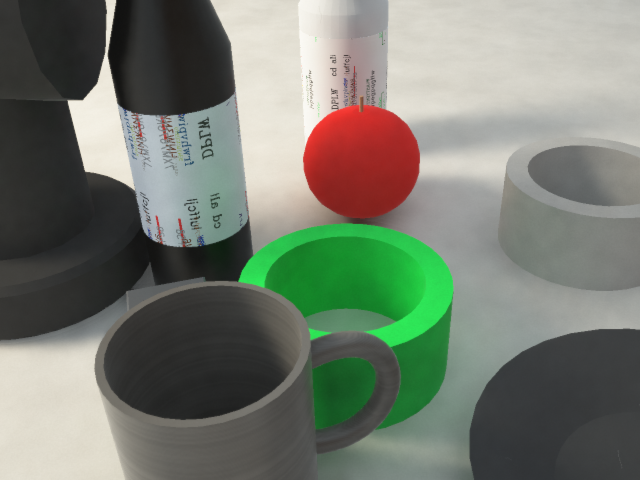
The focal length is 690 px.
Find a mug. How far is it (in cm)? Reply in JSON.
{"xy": [225, 372], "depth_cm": 28.9}
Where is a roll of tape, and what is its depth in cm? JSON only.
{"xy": [569, 227], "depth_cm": 37.4}
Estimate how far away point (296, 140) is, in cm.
56.9
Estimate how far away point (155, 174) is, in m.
0.346
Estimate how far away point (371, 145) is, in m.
0.417
